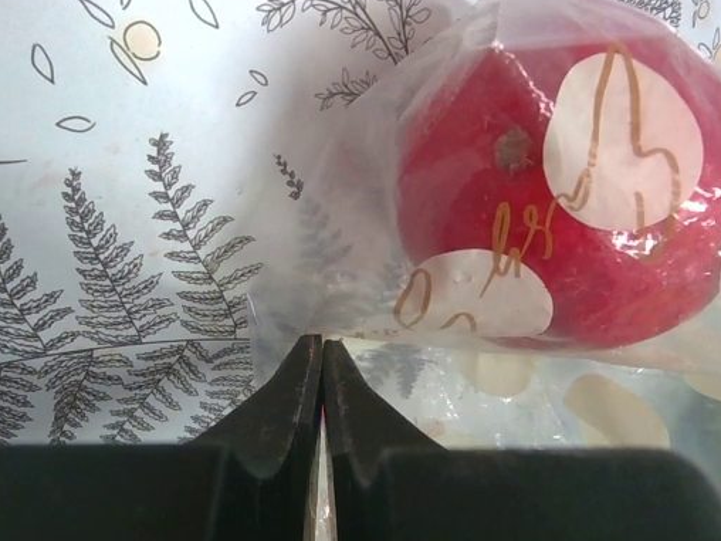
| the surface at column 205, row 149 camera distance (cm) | 12.5 |
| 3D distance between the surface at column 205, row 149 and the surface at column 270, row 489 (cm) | 9.8 |
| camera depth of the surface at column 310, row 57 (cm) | 13.0 |
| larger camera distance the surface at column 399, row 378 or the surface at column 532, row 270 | surface at column 399, row 378 |
